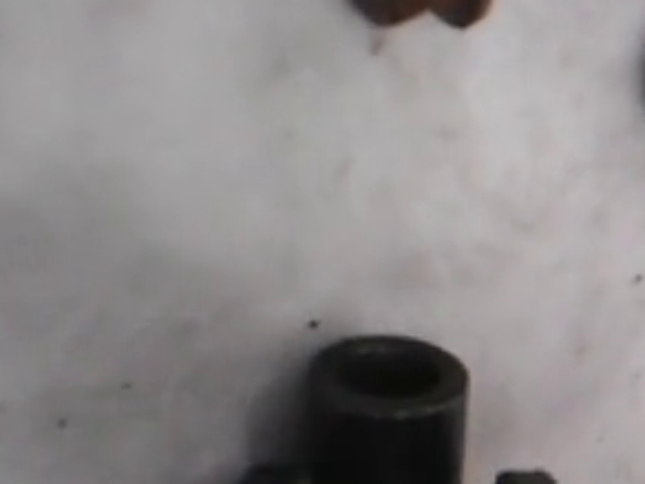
Tell me how far into the scene the spot at <270, 197> sits, measured from the camera. Report lengths in cm. Round it. 11 cm
I want the one farther from the camera, the spot at <480, 361> or the spot at <246, 80>. the spot at <480, 361>
What's the as-the-crow-flies distance from the spot at <321, 292> to the black sleeve at <385, 438> in cm? Round it. 2 cm
